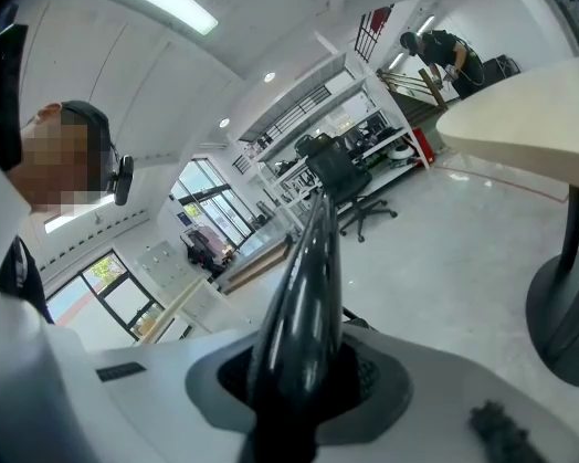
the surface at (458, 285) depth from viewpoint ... 55.5 cm
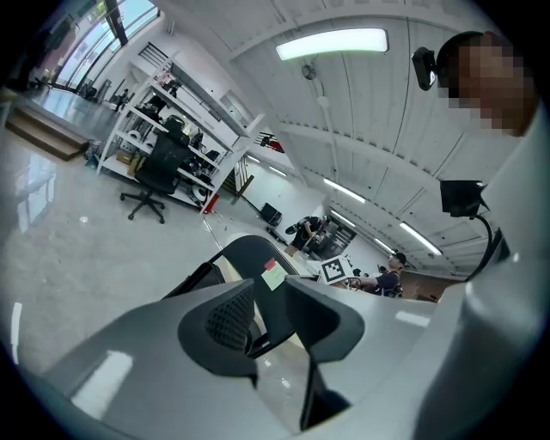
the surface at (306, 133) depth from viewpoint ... 244.9 cm
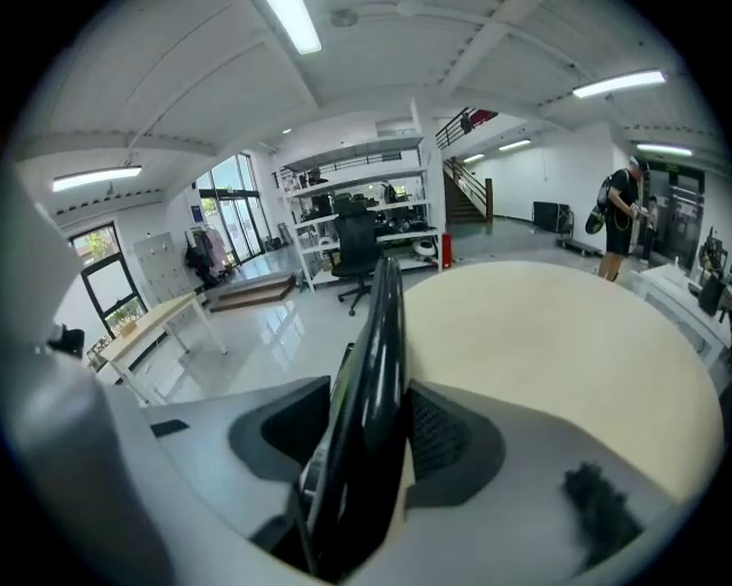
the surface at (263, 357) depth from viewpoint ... 144.9 cm
